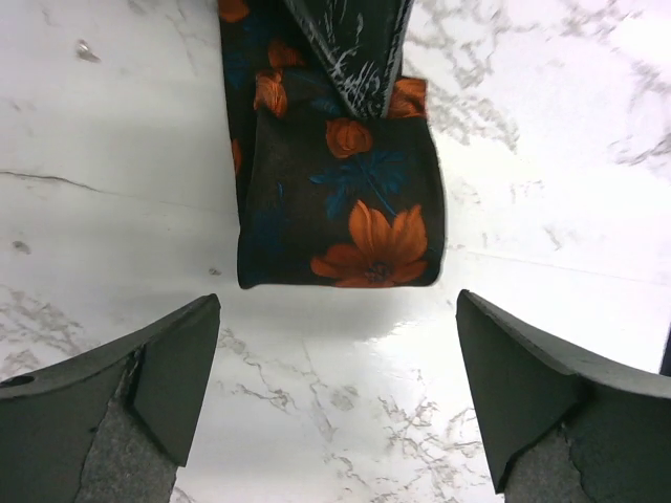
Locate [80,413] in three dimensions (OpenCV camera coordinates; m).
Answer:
(-0.046, 0.028, 0.071)

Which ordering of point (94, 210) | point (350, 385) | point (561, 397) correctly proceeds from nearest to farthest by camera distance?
point (561, 397) → point (94, 210) → point (350, 385)

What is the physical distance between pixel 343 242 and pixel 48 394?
0.086 meters

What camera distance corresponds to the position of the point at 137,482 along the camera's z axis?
91 mm

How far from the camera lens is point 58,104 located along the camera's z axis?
0.167 metres

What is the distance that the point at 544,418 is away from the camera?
0.086 meters

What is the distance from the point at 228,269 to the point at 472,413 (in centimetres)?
14.0

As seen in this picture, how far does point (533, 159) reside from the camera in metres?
0.197

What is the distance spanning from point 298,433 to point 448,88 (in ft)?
0.577

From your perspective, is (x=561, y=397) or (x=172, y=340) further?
(x=172, y=340)

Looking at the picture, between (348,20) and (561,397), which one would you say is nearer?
(561,397)

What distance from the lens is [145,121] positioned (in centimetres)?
17.2

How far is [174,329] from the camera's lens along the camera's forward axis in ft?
0.367

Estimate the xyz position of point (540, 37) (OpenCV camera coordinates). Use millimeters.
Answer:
(93, -101, 190)

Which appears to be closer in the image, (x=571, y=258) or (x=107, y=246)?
(x=107, y=246)

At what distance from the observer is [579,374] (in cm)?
7.8

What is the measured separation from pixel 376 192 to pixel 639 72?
6.45 inches

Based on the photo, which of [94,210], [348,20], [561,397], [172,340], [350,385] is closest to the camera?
[561,397]

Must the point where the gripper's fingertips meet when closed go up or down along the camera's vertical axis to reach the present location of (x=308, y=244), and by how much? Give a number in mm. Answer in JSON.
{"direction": "up", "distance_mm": 21}

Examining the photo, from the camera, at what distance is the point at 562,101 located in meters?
0.195

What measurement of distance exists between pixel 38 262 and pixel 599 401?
0.202 metres

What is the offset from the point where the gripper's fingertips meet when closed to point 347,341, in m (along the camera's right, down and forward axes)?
(0.004, 0.023, 0.045)

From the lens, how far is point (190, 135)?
6.89 inches

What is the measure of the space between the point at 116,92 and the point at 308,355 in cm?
14.0

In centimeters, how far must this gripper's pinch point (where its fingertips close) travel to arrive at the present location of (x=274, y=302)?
4.8

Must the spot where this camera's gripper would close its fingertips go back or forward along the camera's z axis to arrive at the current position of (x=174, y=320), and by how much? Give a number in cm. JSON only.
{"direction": "back", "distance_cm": 3.2}

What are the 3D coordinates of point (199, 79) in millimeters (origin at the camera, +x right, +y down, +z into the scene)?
(-60, -74, 173)
